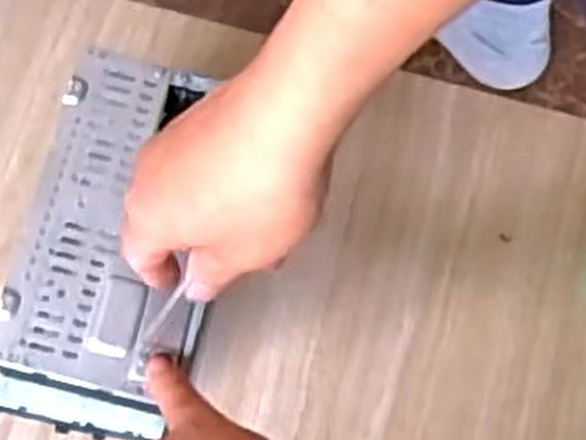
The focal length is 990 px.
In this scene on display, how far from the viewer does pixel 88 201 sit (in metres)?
0.523

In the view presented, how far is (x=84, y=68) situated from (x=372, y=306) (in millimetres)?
281

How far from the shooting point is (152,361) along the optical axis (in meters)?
0.502

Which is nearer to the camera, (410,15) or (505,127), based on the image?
(410,15)

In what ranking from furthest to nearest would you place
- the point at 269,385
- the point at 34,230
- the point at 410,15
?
the point at 269,385 → the point at 34,230 → the point at 410,15

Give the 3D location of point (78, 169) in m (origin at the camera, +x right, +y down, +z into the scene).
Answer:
(-0.115, -0.027, 0.527)

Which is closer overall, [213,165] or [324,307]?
[213,165]

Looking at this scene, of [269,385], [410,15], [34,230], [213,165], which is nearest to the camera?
[410,15]

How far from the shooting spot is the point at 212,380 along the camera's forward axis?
2.328 feet

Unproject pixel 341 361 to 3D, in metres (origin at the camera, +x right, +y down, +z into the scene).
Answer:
(0.034, 0.098, 0.700)

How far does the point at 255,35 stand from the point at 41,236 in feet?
1.047

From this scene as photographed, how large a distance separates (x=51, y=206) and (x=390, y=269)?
282 millimetres

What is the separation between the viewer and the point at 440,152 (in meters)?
0.740

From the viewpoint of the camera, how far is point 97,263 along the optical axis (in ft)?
1.688

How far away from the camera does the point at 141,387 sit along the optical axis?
0.507m

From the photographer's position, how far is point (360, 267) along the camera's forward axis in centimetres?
71.4

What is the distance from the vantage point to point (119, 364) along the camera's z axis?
19.93 inches

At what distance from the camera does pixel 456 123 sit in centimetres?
74.7

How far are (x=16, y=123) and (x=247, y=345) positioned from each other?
24.4 centimetres

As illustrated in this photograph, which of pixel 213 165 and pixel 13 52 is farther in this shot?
pixel 13 52

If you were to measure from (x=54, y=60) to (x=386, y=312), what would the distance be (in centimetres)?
32.4

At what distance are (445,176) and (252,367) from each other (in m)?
0.199

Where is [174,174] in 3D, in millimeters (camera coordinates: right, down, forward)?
(-48, -18, 397)
